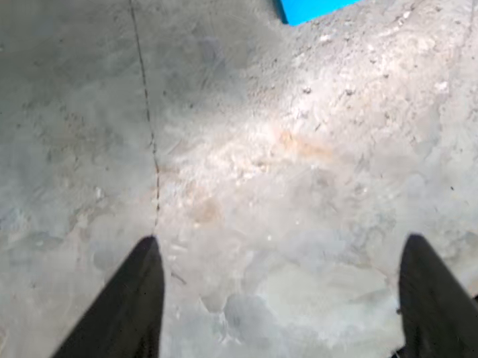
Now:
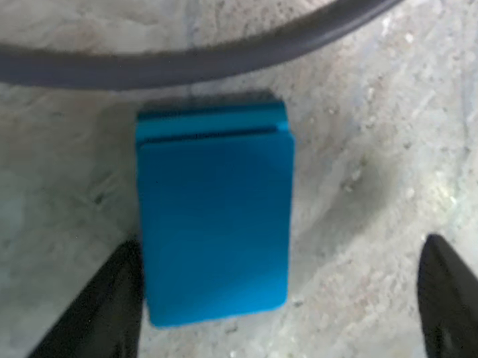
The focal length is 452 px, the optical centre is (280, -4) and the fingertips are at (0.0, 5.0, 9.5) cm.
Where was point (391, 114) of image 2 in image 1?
out of view
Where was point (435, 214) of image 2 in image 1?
[443, 67]
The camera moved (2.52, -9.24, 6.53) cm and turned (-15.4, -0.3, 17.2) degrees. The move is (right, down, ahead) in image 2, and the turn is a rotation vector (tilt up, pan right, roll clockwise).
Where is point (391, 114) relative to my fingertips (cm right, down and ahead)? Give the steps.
Same point in image 1: out of view, so can't triangulate
Depth ≈ 10.0 cm
Right of the camera = (x − centre x) × depth ÷ focal length = (391 − 280) × 10.0 ÷ 452 = 2.5 cm
Down from the camera = (y − centre y) × depth ÷ focal length = (114 − (-4)) × 10.0 ÷ 452 = 2.6 cm
From the fingertips = (right, down, depth) − fingertips = (2.5, 2.6, 10.0) − (0.0, 5.0, 9.5) = (2.5, -2.4, 0.5) cm
Would closing now pinch that exact spot? no
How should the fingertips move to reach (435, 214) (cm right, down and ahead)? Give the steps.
Same point in image 1: (443, 67)
Lens distortion: small
Without the rotation = (443, 67) rotated by (15.4, 0.3, -17.2) degrees = (443, -106)
Shift in y = -106 − 214 = -320 px
Pixels from centre = -106 − (-4) = -102 px
Depth = (focal length × move down − pixels from centre × move ahead) ÷ shift = (452 × (-9.24) − (-102) × 6.53) ÷ (-320) = (-4176.48 − (-666.06)) ÷ (-320) = -3510.42 ÷ (-320) = 11.0 cm
Right of the camera ≈ 3.8 cm
Down from the camera ≈ 5.0 cm
From the fingertips = (right, down, depth) − fingertips = (3.8, 5.0, 11.0) − (0.0, 5.0, 9.5) = (3.8, 0.0, 1.5) cm
Would closing now pinch that exact spot? maybe
